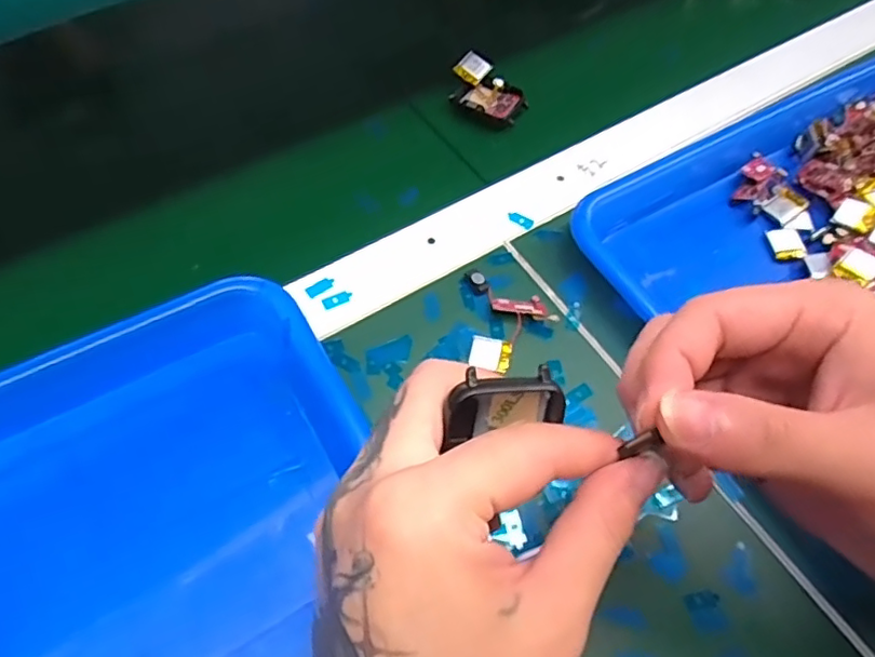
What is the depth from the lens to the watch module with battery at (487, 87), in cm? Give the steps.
Edge pixels: (453, 66), (514, 122)
Physical span across the view ≈ 5.7 cm
Span in the image = √((514 - 453)² + (122 - 66)²) = 83 px
Focal length ≈ 630 px
Depth = focal length × physical span / span in the image = 630 × 5.7 / 83 = 43.3 cm
